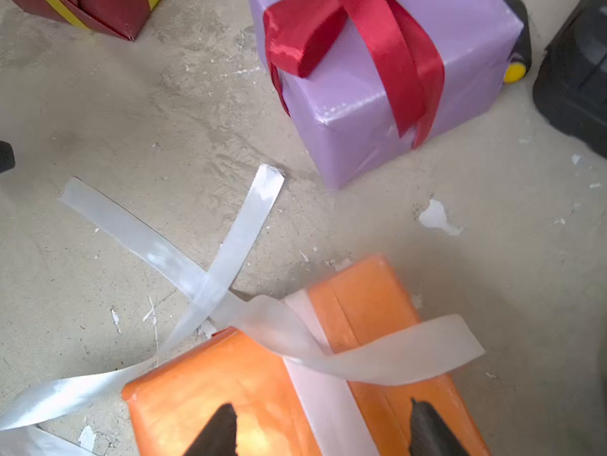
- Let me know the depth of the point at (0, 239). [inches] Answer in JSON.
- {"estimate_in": 11.1}
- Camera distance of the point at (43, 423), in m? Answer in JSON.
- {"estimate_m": 0.238}
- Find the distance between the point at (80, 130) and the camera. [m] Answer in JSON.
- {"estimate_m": 0.304}
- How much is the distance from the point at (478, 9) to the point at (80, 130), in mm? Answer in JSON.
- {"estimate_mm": 316}
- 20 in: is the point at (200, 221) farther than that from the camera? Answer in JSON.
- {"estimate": false}
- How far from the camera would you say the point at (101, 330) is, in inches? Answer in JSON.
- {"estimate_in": 9.9}
